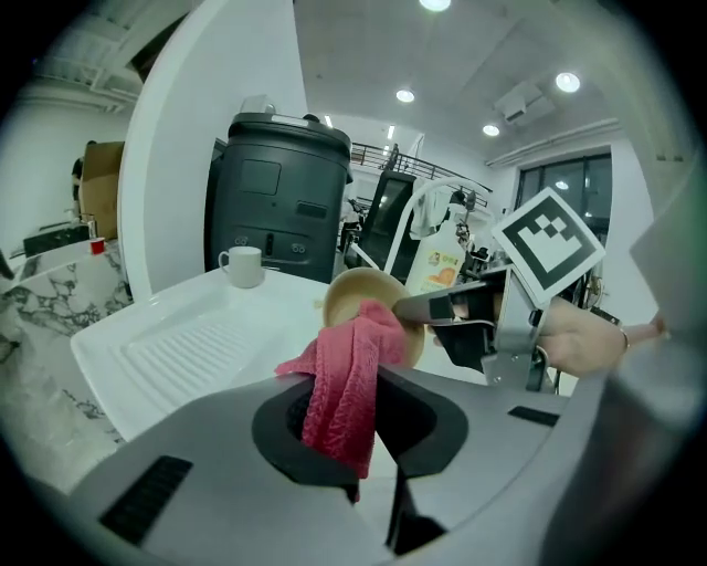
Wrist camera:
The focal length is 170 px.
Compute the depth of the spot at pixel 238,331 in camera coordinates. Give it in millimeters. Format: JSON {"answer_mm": 307}
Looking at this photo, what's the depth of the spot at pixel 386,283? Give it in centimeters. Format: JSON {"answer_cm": 20.7}
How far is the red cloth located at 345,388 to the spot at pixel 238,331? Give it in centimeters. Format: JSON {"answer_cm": 33.8}
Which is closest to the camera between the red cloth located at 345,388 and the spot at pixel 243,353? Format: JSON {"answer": "red cloth located at 345,388"}
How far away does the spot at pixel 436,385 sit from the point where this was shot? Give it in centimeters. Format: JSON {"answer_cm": 6.9}
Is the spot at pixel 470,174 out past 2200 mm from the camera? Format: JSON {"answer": true}
